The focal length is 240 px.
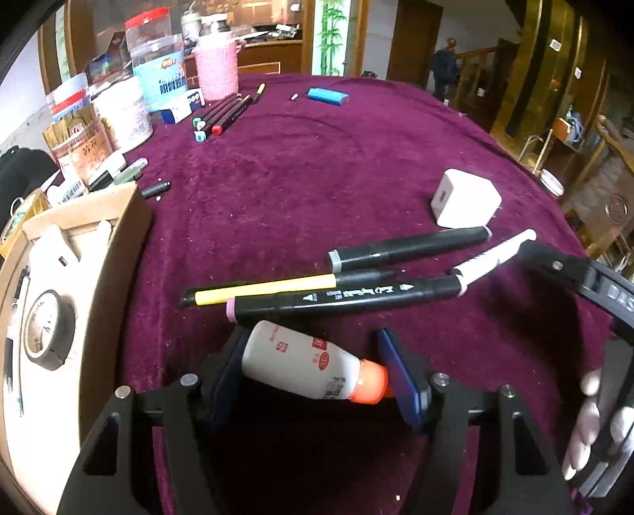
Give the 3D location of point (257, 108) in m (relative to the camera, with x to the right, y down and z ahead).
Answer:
(-0.093, -0.255, 0.327)

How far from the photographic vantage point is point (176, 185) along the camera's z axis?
0.664 feet

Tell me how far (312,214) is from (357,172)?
0.250 feet

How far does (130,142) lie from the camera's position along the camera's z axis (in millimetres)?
250

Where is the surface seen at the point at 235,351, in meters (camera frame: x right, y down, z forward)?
(-0.033, 0.035, 0.093)

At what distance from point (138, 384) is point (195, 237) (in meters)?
0.112

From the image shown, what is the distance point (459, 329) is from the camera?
0.133 meters

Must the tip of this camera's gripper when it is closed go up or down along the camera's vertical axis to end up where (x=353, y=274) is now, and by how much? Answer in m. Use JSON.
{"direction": "up", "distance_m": 0.030}

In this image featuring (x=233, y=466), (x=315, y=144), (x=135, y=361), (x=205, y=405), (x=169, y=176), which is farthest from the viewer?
(x=315, y=144)

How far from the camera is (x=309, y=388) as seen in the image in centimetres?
9.4

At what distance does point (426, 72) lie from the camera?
331.2 cm

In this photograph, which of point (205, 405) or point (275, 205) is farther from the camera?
point (275, 205)

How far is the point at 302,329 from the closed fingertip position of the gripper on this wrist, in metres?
0.007

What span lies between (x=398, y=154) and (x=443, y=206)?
12.0 centimetres

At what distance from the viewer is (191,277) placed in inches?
5.75

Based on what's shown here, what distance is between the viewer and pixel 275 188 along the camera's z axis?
201 millimetres

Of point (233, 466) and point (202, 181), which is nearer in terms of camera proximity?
point (233, 466)

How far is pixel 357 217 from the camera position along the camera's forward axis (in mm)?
185

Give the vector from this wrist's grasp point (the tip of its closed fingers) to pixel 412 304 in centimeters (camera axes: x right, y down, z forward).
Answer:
(5.8, -1.2, 0.6)

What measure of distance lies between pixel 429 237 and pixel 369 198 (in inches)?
2.58

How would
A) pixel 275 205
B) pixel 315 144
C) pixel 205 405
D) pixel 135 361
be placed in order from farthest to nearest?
pixel 315 144 > pixel 275 205 > pixel 135 361 > pixel 205 405

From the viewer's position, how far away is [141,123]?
247mm

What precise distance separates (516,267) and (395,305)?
14.0 centimetres

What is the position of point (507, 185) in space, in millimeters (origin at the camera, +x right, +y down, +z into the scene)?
(269, -113, 249)

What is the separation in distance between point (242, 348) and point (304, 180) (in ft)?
0.523

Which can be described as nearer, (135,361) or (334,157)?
(135,361)

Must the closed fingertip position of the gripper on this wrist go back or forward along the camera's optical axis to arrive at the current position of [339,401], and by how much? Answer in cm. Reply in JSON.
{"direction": "back", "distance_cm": 2.1}
